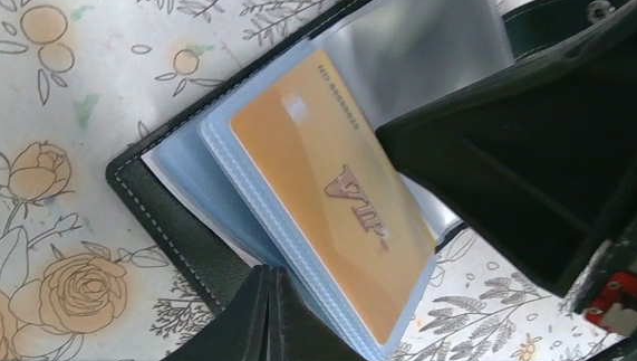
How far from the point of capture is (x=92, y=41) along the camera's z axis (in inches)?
5.69

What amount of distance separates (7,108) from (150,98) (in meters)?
0.04

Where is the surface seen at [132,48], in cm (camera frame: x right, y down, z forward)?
(-5.9, -4.1, 15.0)

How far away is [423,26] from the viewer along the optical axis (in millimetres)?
184

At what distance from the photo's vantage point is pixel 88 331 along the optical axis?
0.14 metres

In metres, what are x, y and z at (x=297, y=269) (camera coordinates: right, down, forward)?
(-0.007, 0.027, 0.142)

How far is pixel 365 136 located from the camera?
168mm

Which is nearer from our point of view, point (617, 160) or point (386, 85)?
point (617, 160)

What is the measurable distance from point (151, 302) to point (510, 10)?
7.37 inches

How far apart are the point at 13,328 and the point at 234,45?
0.11 m

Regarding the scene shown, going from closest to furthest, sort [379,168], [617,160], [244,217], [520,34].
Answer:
[617,160] → [244,217] → [379,168] → [520,34]

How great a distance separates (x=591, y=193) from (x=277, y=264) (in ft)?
0.28

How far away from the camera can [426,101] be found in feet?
0.62

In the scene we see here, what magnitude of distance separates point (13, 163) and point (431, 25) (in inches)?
5.90

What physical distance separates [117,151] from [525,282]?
0.19 m

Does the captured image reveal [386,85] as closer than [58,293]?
No

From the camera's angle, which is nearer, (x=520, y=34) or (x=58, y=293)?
(x=58, y=293)

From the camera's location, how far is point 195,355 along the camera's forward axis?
0.253ft

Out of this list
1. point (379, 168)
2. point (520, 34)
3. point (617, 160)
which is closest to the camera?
point (617, 160)

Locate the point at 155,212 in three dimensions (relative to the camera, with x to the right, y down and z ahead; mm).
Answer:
(-53, 11, 152)

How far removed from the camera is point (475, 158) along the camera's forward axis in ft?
0.49

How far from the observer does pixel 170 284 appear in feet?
0.51

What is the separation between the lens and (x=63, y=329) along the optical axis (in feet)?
0.46
